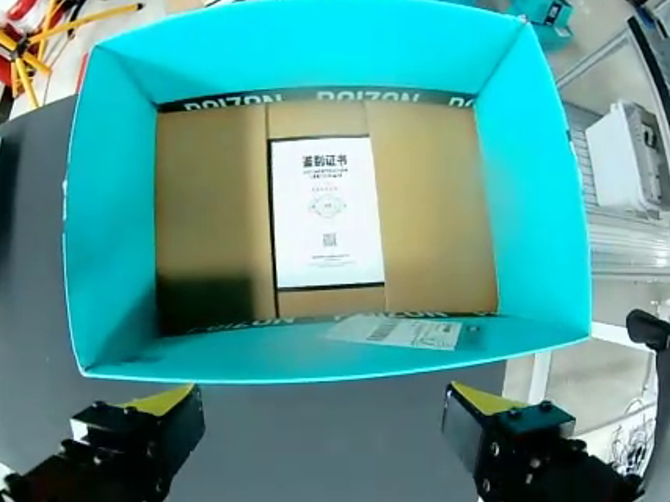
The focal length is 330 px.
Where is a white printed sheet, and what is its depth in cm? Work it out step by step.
Pixel: (328, 212)
Endpoints: (321, 137), (330, 287)
Size in pixels = sqrt((330 - 321)**2 + (287 - 137)**2) = 150 px
True size ~ 16.7 cm
Distance from the camera = focal length * true size / size in pixels = 330 * 16.7 / 150 = 36.7 cm
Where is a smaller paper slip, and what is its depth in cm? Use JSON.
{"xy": [396, 328], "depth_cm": 27.4}
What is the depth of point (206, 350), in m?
0.261
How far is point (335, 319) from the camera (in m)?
0.334
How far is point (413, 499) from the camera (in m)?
0.355
